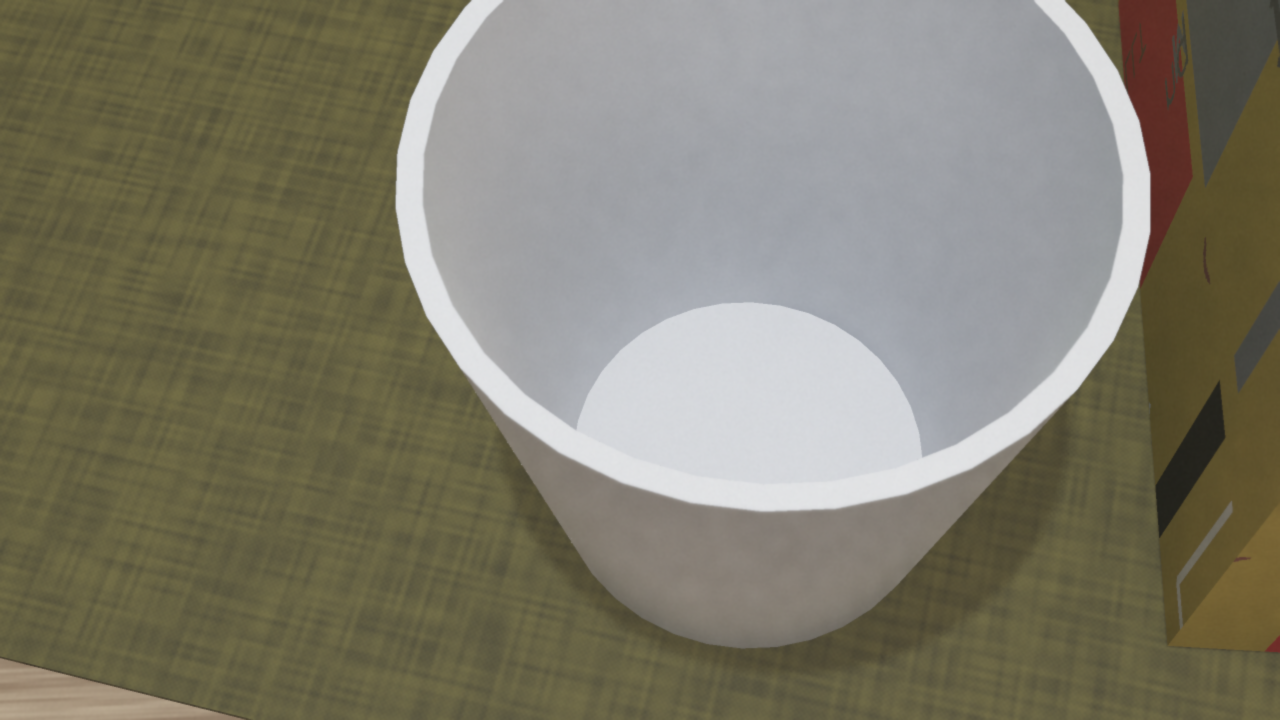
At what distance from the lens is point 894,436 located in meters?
0.27

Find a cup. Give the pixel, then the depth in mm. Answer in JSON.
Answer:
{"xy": [770, 275], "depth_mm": 273}

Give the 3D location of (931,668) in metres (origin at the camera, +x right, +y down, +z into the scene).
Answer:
(0.043, 0.045, 0.254)

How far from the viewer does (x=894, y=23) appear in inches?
8.85

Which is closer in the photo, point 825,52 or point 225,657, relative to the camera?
point 825,52

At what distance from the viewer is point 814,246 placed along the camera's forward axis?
26.5cm

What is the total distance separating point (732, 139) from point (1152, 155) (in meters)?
0.07

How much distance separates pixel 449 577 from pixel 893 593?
0.221 ft

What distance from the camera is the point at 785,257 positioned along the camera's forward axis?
26.9 cm

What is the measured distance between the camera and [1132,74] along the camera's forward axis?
29.5 centimetres

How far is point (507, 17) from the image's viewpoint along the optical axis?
21.0cm

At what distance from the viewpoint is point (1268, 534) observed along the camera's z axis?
8.46 inches

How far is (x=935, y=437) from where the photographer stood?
25.9 cm

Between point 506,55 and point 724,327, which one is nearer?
point 506,55

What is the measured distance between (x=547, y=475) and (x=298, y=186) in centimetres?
11.6

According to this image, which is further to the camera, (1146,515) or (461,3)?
(461,3)

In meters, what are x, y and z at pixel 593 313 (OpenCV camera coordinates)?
(-0.007, -0.007, 0.263)

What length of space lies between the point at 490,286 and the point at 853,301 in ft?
0.23
